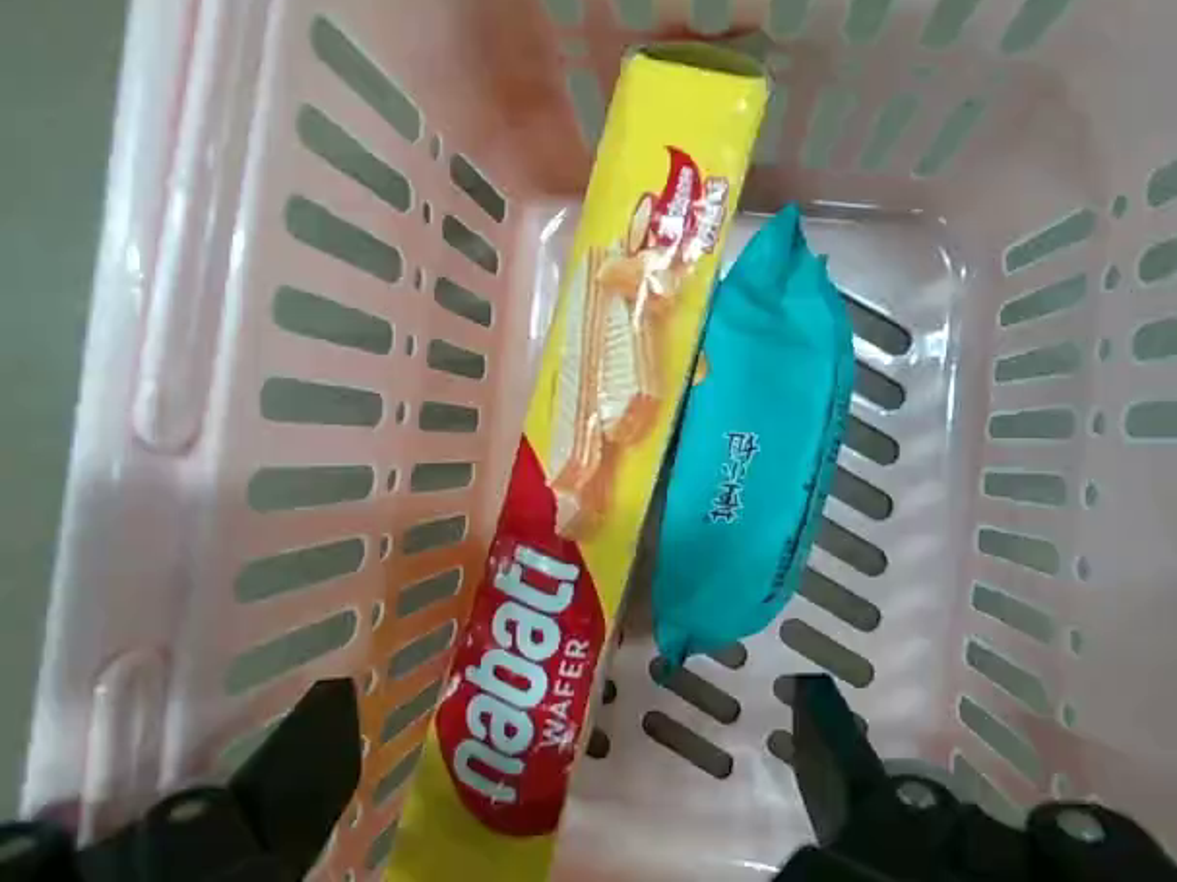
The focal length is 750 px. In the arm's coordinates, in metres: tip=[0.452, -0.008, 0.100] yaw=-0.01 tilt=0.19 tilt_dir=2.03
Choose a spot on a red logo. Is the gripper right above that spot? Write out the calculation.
Red logo: at (520, 679)
Where the gripper would land: (583, 680)
Error right in the picture ≈ -0.013 m
Error up in the picture ≈ 0.000 m
Picture right, in the arm's axes = (cos(yaw), sin(yaw)) = (cos(-0.01), sin(-0.01)) = (1.000, -0.010)
Picture up, in the arm's axes = (-sin(yaw), cos(yaw)) = (0.010, 1.000)
Move = error right × picture right + error up × picture up = -0.013 × (1.000, -0.010) + 0.000 × (0.010, 1.000) = (-0.013, 0.000) m
New position = tip + move = (0.452, -0.008) + (-0.013, 0.000) = (0.439, -0.008) m
Length of the move = √((-0.013)² + 0.000²) = 0.013 m
Lined up (within 0.02 m)? 0.013 < 0.02, so yes
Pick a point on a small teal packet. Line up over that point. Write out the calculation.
Small teal packet: at (755, 464)
Where the gripper would land: (583, 680)
Error right in the picture ≈ 0.040 m
Error up in the picture ≈ 0.045 m
Picture right, in the arm's axes = (cos(yaw), sin(yaw)) = (cos(-0.01), sin(-0.01)) = (1.000, -0.010)
Picture up, in the arm's axes = (-sin(yaw), cos(yaw)) = (0.010, 1.000)
Move = error right × picture right + error up × picture up = 0.040 × (1.000, -0.010) + 0.045 × (0.010, 1.000) = (0.040, 0.045) m
New position = tip + move = (0.452, -0.008) + (0.040, 0.045) = (0.492, 0.037) m
Length of the move = √(0.040² + 0.045²) = 0.060 m
Already lined up (within 0.02 m)? 0.060 ≥ 0.02, so no
